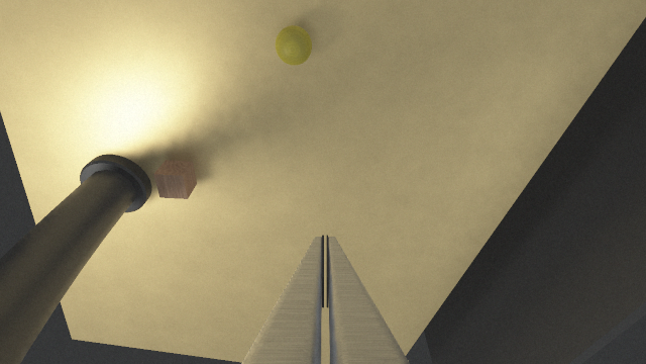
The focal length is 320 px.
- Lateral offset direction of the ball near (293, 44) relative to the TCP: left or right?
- Pretty sure it's left.
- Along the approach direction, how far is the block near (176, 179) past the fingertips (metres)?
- The block near (176, 179): 0.265 metres.
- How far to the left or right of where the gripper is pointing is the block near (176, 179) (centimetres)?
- Looks like 19.5 centimetres left.
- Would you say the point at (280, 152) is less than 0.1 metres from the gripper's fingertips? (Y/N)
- N
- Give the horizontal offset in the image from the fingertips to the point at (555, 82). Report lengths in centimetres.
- Should be 27.8 centimetres right.
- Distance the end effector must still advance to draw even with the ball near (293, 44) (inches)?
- Around 10.4 inches forward.
